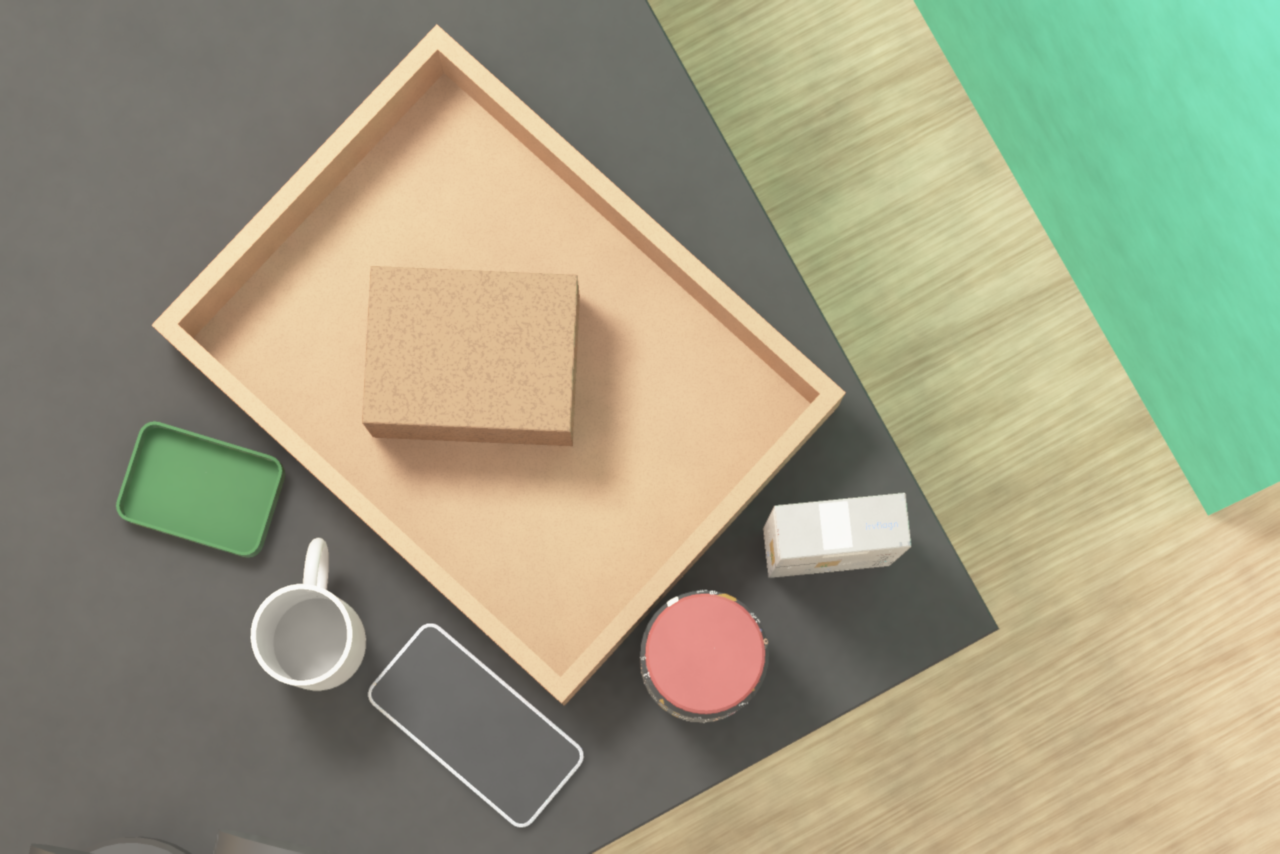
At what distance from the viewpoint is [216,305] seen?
2.159 m

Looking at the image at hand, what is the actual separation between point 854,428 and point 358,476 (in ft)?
1.209

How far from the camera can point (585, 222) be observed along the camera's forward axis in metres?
2.187

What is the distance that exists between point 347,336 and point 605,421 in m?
0.202

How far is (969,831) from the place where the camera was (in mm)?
2851

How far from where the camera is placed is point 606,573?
2155mm

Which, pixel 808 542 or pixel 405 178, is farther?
pixel 405 178

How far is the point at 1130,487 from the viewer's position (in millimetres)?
2892

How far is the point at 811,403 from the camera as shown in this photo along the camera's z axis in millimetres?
2098

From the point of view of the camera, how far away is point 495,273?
6.860ft

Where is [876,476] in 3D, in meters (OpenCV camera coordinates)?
(0.175, 0.037, 2.167)

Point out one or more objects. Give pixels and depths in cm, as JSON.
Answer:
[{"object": "tray", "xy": [200, 489], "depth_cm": 216.2}, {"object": "mug", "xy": [309, 630], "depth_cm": 214.8}]

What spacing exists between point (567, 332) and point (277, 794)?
0.401m

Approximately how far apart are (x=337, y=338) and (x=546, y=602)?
0.822ft

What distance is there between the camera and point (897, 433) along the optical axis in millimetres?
2898

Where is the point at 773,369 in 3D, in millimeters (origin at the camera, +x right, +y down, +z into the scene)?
(99, -43, 2171)
